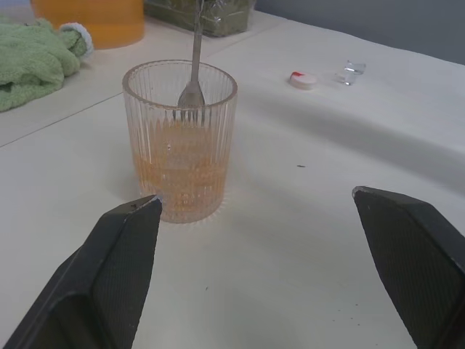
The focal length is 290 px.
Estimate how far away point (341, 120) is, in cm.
33.8
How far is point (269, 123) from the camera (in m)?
0.32
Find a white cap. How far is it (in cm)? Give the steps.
Position in the image: (301, 80)
Endpoints: (289, 78), (315, 82)
Apparent size = √((315 - 289)² + (82 - 78)²) = 26 px
Real size ≈ 3.6 cm
Distance = focal length · real size / apparent size = 290 · 3.6 / 26 = 40.2 cm
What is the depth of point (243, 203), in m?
0.22
